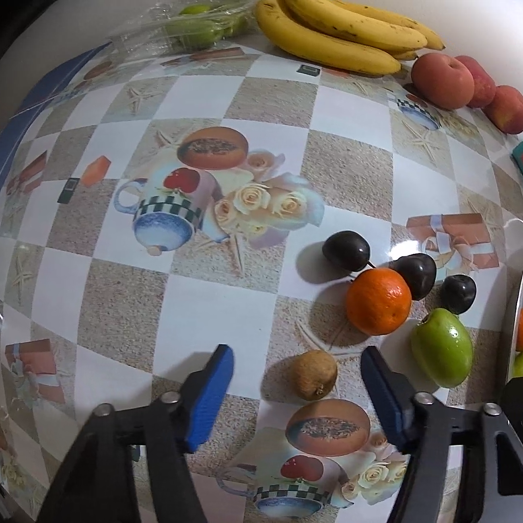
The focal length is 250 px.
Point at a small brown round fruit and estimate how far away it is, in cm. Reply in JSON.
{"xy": [314, 371], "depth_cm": 11.1}
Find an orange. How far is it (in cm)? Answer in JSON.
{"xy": [378, 297], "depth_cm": 11.2}
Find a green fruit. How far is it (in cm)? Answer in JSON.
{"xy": [441, 342], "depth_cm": 11.3}
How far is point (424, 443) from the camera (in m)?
0.050
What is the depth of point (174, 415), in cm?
6.4
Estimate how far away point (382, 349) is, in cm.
14.0
